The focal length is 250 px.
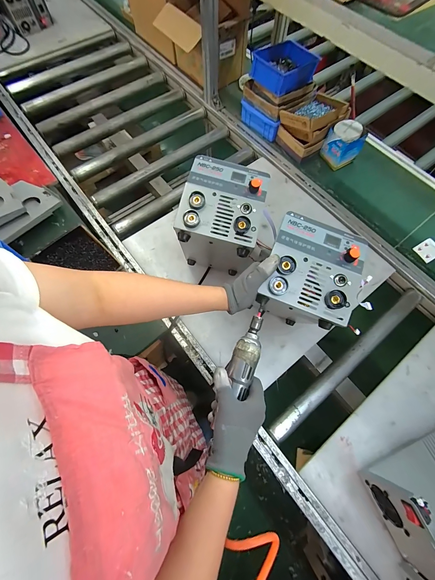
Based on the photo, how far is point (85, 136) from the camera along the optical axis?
974 millimetres

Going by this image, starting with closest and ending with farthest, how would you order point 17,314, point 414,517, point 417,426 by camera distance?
point 17,314, point 414,517, point 417,426

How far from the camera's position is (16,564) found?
5.60 inches

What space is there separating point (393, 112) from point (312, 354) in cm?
106.5

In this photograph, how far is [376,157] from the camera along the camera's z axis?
0.888m

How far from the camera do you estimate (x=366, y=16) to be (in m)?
0.537

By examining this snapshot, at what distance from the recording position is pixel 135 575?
7.38 inches

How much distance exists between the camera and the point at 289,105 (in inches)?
33.43

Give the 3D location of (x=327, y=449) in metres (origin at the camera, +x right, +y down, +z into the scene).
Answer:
(0.255, 0.369, 0.582)

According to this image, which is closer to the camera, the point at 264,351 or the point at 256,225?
the point at 256,225

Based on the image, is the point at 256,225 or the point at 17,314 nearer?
the point at 17,314

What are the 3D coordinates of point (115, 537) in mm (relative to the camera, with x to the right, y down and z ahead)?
(-77, 186, 189)

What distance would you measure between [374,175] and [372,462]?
85.6 cm

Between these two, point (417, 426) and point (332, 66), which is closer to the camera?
point (417, 426)

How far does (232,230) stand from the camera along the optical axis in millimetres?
468

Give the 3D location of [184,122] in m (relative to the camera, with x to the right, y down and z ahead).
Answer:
(-0.135, -0.687, 1.036)

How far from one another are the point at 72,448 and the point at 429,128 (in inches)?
60.90

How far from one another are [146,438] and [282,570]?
1.341m

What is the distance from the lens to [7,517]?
0.149 metres

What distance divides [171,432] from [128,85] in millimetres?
1356

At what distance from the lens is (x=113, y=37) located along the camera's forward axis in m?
1.287

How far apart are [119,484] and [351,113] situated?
1122 millimetres

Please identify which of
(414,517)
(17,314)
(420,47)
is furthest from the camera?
(420,47)
